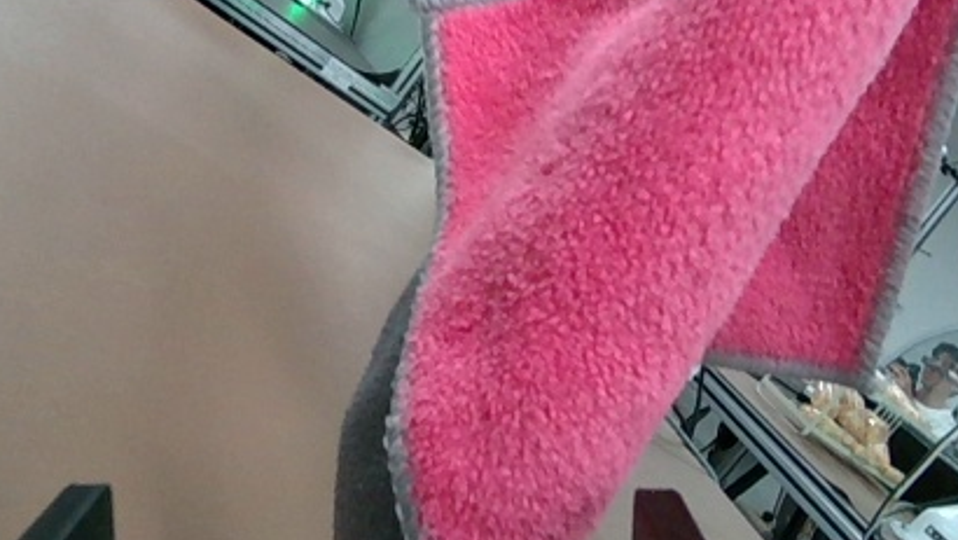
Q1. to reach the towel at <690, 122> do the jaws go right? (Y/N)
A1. Y

